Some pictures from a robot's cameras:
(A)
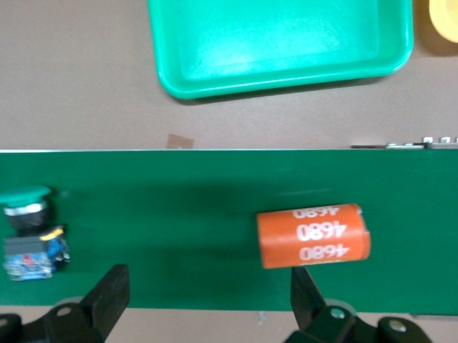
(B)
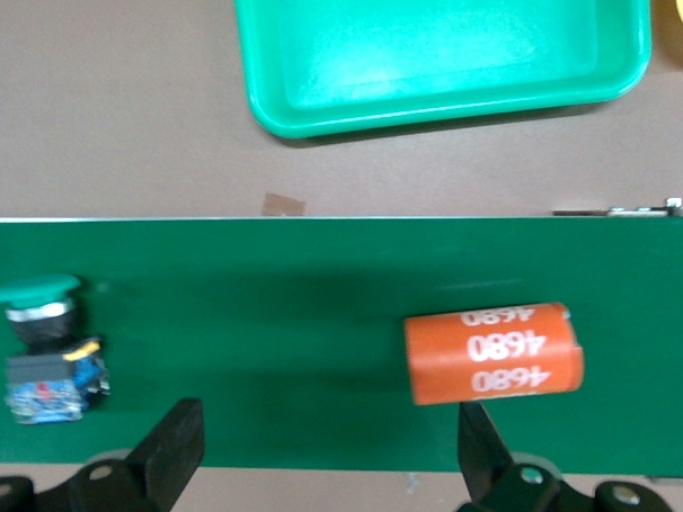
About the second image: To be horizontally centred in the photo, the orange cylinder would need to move left.
